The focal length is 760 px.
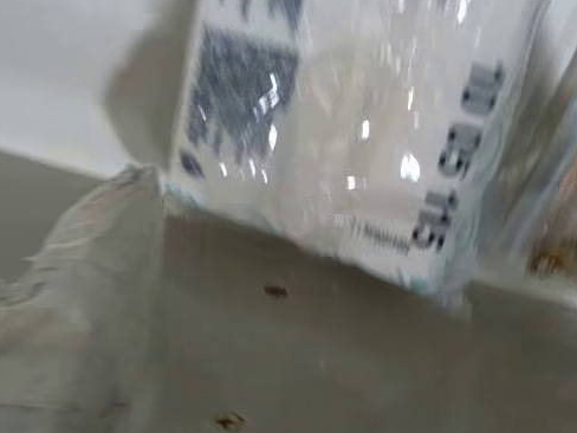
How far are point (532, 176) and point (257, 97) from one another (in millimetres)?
94

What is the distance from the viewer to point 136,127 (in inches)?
10.69

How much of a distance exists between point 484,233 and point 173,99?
0.116 meters

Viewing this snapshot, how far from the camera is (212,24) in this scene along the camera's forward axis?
0.218 meters

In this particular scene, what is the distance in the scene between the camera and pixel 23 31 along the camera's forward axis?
26.5cm

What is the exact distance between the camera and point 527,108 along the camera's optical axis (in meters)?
0.232

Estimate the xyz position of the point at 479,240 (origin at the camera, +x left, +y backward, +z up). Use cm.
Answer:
(-6.6, -25.8, -0.8)

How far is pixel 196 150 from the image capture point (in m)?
0.234

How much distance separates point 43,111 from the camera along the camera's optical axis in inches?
10.90

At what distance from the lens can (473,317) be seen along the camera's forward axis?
0.260 m

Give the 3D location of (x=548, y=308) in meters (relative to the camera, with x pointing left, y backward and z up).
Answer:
(-0.092, -0.263, -0.032)

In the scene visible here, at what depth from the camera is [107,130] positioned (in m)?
0.274

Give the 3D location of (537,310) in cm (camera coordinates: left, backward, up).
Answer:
(-8.8, -26.3, -3.3)

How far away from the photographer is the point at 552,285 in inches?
10.15
